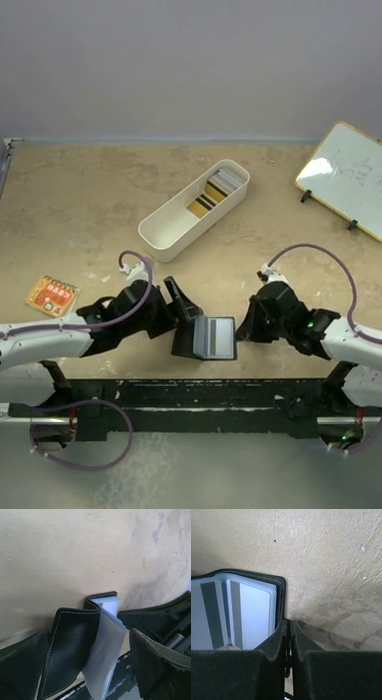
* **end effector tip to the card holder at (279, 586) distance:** 0.036 m
